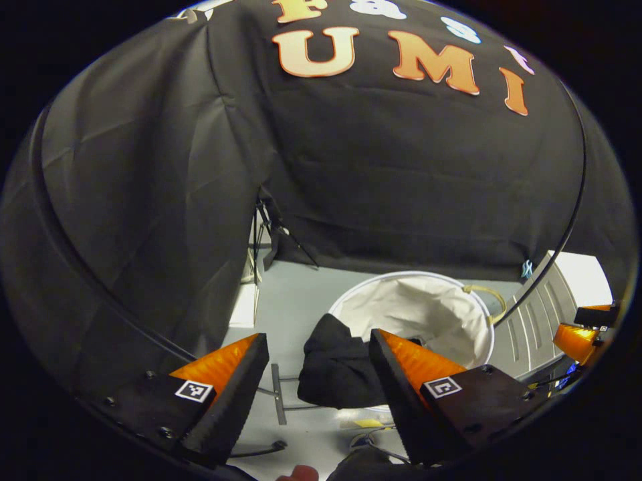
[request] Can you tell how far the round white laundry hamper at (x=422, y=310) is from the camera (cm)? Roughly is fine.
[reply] 55 centimetres
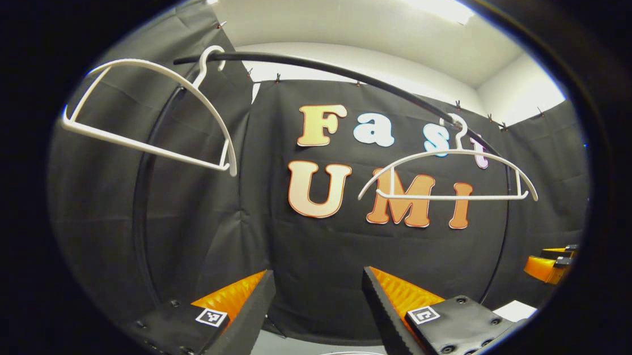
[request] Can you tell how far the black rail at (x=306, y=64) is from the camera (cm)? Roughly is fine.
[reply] 21 centimetres
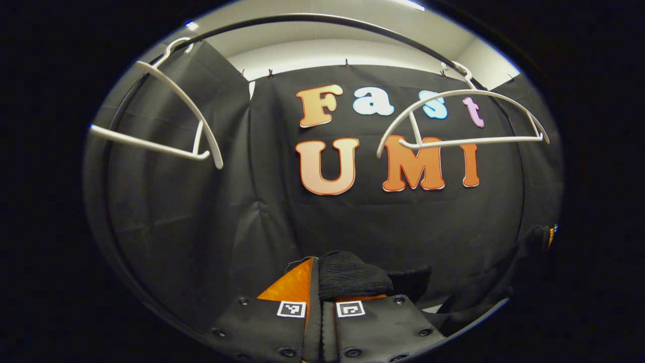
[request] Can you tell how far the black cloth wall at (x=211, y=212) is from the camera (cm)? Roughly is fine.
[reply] 57 centimetres
